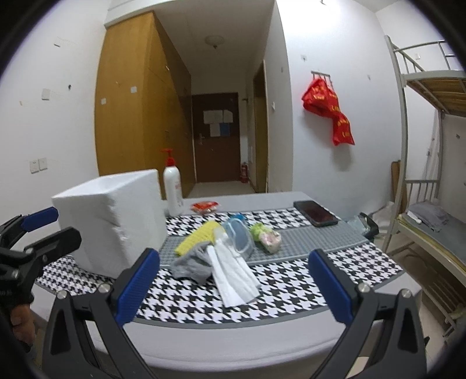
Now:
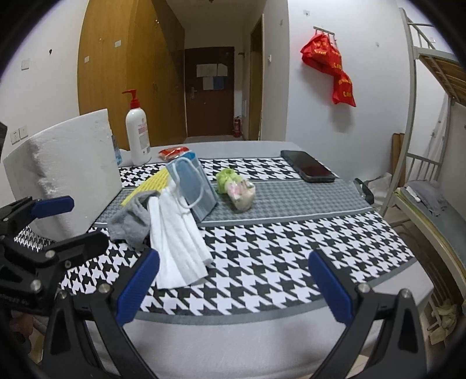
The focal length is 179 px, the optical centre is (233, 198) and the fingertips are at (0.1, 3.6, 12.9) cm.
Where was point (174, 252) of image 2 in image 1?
[233, 283]
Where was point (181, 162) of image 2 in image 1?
[234, 222]
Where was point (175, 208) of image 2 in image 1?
[230, 253]
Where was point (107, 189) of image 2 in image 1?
[159, 238]
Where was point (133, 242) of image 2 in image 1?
[200, 278]
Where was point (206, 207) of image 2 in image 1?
[248, 252]
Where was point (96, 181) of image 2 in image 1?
[152, 230]
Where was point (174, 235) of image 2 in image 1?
[232, 271]
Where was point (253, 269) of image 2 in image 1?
[287, 289]
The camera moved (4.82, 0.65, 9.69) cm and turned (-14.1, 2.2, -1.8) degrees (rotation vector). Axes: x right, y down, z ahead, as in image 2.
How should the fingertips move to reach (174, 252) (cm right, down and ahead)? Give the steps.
Match in image 1: (233, 283)
Lens distortion: too large to triangulate
Depth by eye ≈ 16.9 cm
Right of the camera ≈ -6.0 cm
Down from the camera ≈ 5.5 cm
From the fingertips = (right, down, depth) - fingertips = (-6.0, 5.5, 16.9) - (0.1, 3.6, 12.9) = (-6.1, 1.9, 4.0) cm
If I closed now, would that point be between the fingertips? no
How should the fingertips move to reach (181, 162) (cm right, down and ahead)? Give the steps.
Match in image 1: (234, 222)
Lens distortion: small
Without the rotation = (234, 222) rotated by (14.1, -2.2, 1.8) degrees = (227, 178)
Disparity in x = 227 - 181 = 46 px
Pixels from centre = 227 - 233 = -6 px
Depth = (focal length · move right - pixels from centre · move ahead) / disparity = (179 · 4.82 - (-6) · 9.69) / 46 = (862.78 - (-58.14)) / 46 = 920.92 / 46 = 20.0 cm
Right of the camera ≈ -6.0 cm
Down from the camera ≈ -4.2 cm
From the fingertips = (right, down, depth) - fingertips = (-6.0, -4.2, 20.0) - (0.1, 3.6, 12.9) = (-6.1, -7.8, 7.1) cm
If I closed now, would that point be between the fingertips? no
